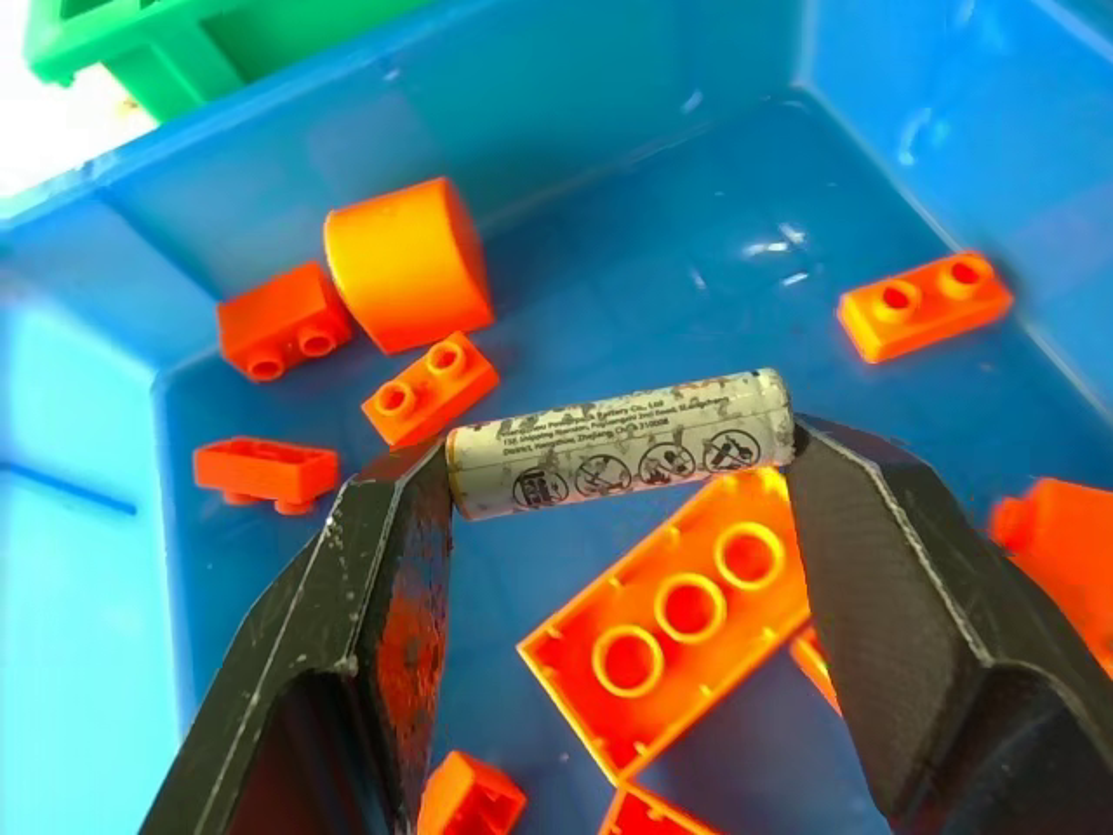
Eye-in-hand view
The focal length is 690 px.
silver-grey battery pixel - (619,446)
